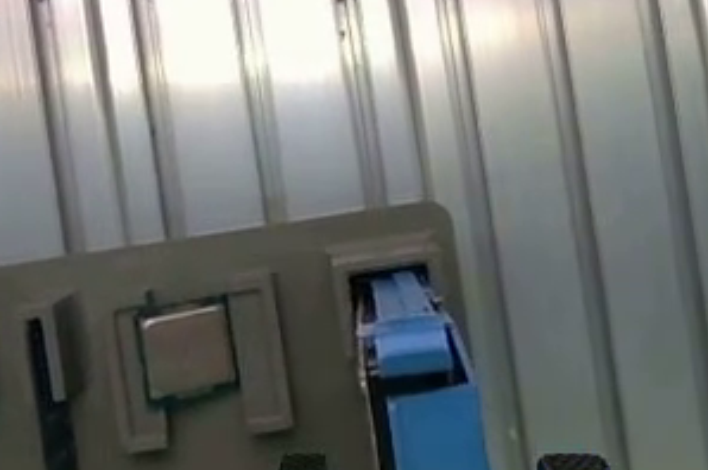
Measuring each object's horizontal distance from the right edge of the image, which is closer, the square processor chip near (x=188, y=352) or the disk near (x=435, y=437)?
The disk
With one ping from a sonar on the camera, would it pick up the echo off the square processor chip near (x=188, y=352) after the one off the disk near (x=435, y=437)?
Yes
Were the wrist camera rolled upside down about its lens axis, would the square processor chip near (x=188, y=352) show up to the left or right of the disk near (x=435, y=437)?
Right
